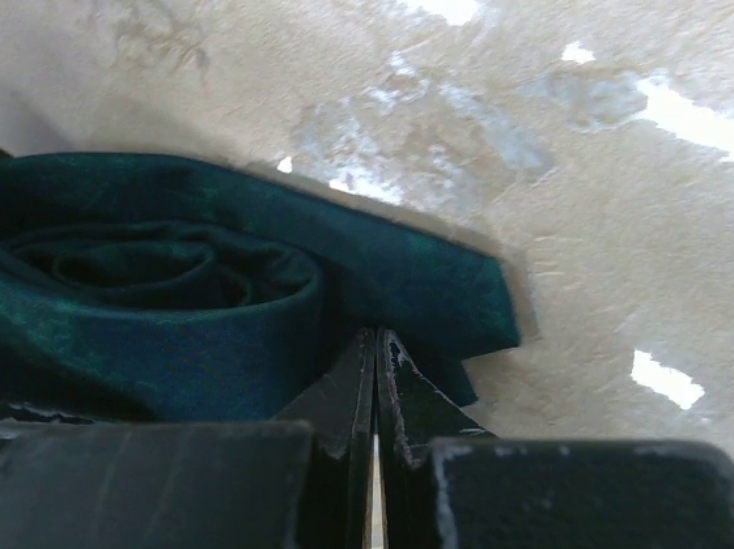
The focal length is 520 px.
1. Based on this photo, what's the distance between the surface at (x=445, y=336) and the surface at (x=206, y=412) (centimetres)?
Approx. 6.5 centimetres
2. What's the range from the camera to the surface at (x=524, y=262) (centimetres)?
Approx. 13.3 centimetres
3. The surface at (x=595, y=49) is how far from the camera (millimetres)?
Approx. 115 millimetres
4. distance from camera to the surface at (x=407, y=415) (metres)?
Approx. 0.084 metres
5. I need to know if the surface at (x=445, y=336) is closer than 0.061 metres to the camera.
Nope
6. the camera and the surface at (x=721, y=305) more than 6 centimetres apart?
Yep
